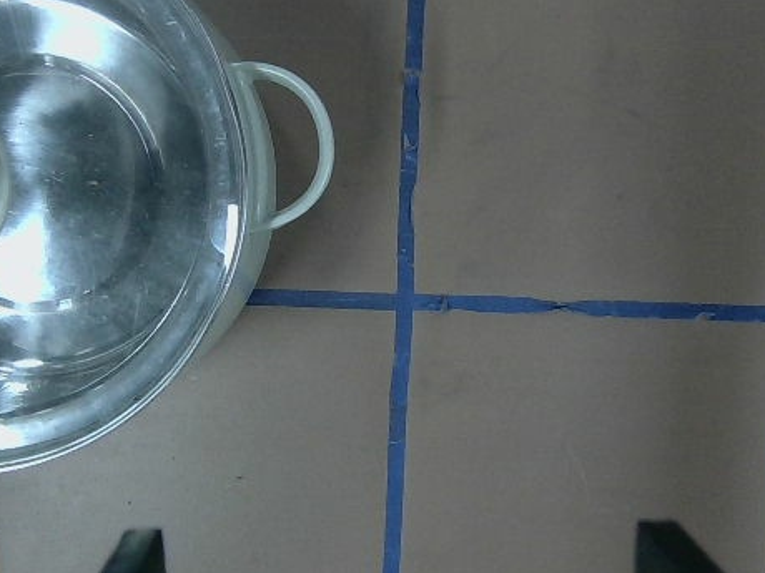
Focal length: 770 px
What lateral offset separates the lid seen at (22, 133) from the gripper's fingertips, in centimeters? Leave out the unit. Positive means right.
-17.6
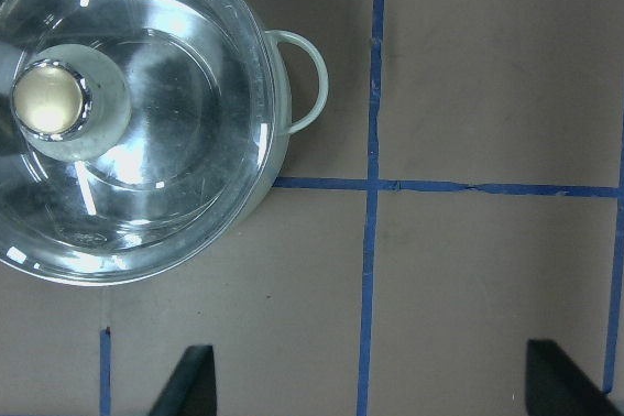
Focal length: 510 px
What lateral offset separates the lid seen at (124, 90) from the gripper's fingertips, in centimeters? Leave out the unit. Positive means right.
-13.6
